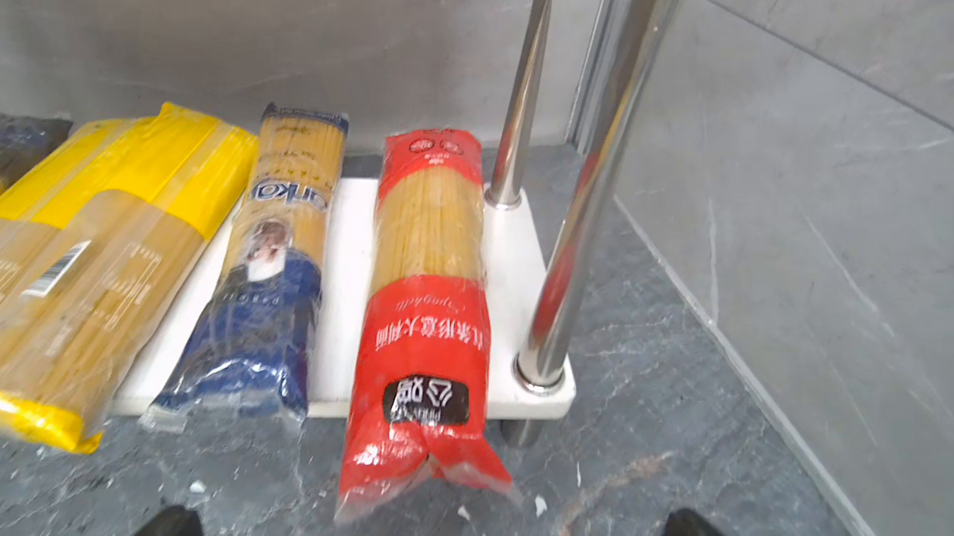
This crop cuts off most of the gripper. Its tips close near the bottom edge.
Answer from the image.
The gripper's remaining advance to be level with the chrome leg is 11.2 centimetres.
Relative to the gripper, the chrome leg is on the right.
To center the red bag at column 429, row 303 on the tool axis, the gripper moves 0.1 centimetres to the right and 4.8 centimetres down.
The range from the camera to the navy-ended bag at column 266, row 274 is 27.4 centimetres.
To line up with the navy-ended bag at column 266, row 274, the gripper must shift left.
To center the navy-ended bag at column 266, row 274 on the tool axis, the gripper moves 9.3 centimetres to the left and 4.4 centimetres down.
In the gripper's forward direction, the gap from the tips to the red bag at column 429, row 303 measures 15.5 centimetres.
